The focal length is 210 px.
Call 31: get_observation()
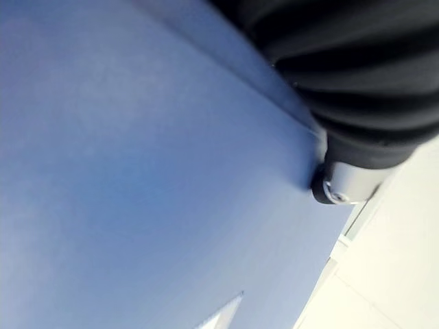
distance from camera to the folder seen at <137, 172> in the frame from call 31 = 5.0cm
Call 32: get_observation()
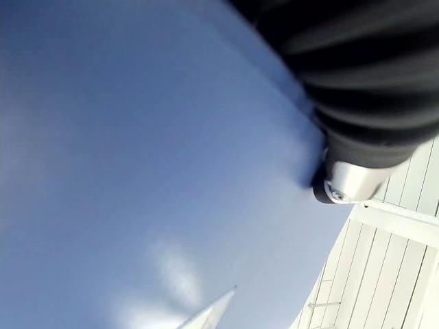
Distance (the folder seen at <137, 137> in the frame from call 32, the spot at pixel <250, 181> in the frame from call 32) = 4.3cm
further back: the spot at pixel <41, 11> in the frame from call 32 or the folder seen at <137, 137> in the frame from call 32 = the folder seen at <137, 137> in the frame from call 32
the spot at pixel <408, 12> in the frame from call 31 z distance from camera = 4.3cm
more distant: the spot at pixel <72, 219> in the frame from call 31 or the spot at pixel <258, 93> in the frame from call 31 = the spot at pixel <258, 93> in the frame from call 31
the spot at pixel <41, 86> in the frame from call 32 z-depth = 4.0cm
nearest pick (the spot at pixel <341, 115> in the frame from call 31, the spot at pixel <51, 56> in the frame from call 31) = the spot at pixel <51, 56> in the frame from call 31
